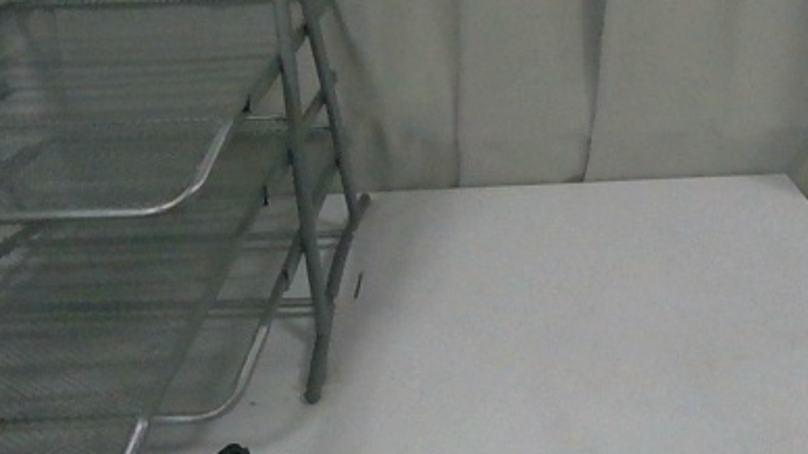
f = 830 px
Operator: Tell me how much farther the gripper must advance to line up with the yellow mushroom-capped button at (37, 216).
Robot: This photo doesn't show any yellow mushroom-capped button.
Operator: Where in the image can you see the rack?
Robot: (294, 128)
